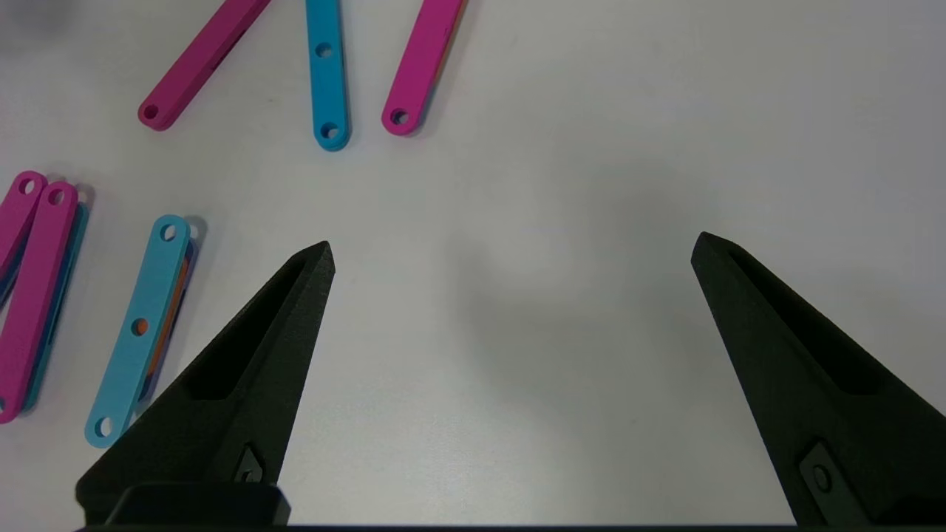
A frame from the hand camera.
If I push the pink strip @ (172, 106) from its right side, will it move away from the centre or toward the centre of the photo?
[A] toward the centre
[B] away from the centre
B
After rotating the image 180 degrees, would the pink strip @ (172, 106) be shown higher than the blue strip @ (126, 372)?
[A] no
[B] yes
A
